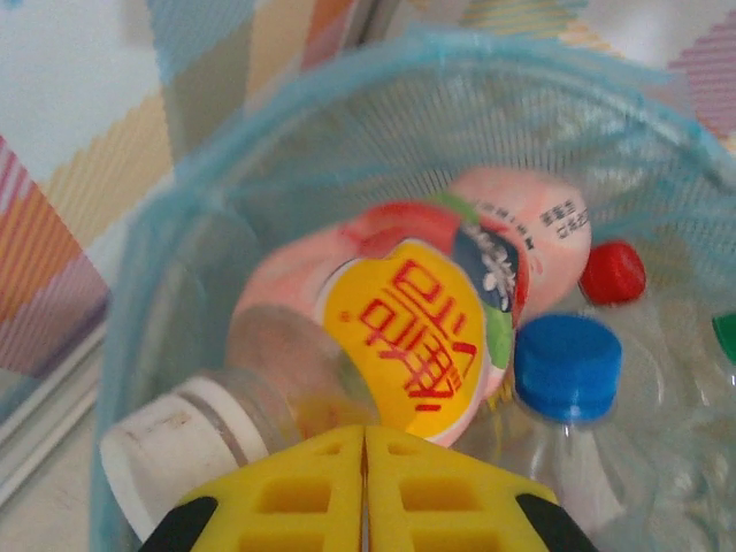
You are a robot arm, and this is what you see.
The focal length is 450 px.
Q: how far the blue cap at (567, 367) from the red cap at (612, 271)
Tell me briefly.
A: About 10.5 centimeters, straight-line.
Q: Has the white-capped bottle at (160, 454) got more than 10 centimeters of space between it and the camera? Answer yes or no.
A: No
Q: Hey, which is nearer the camera, the red cap at (612, 271) or the blue cap at (567, 367)? Tell me briefly.
A: The blue cap, I think.
Q: When you look at this picture and think about how far things are from the camera, which would you say is nearer, the point at (330, 454) or the yellow label at (401, 332)? Tell me briefly.
A: The point at (330, 454) is closer.
Q: How far is the point at (688, 139) from me, looking through this camera? Tell me briefly.
A: I'd say 18.0 centimeters.
Q: What's the z-distance of the point at (38, 215) from the camera? Tell me briefly.
A: Close to 23.7 centimeters.
Q: Give the depth of the point at (124, 162) relative to the camera. Tell me briefly.
A: The camera is 27.7 centimeters from the point at (124, 162).
